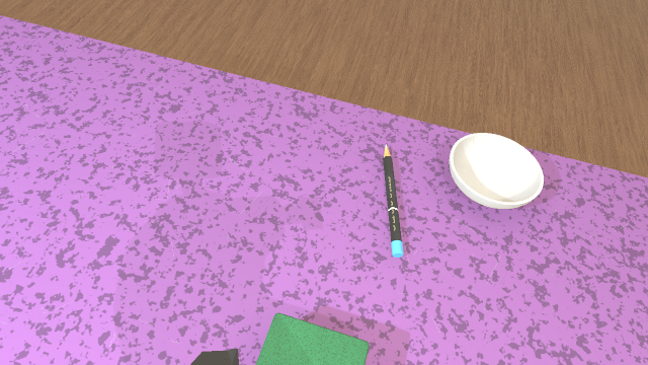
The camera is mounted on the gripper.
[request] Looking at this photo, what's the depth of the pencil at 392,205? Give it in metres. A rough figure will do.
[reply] 0.5m.
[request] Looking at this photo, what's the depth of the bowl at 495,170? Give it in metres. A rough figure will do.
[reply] 0.5m.
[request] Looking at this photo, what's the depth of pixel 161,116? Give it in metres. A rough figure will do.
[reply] 0.5m.
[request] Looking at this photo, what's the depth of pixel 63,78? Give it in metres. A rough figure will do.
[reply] 0.5m.
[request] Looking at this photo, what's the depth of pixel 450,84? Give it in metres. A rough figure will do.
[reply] 2.1m.
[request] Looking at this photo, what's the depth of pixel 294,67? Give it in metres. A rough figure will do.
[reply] 2.1m.
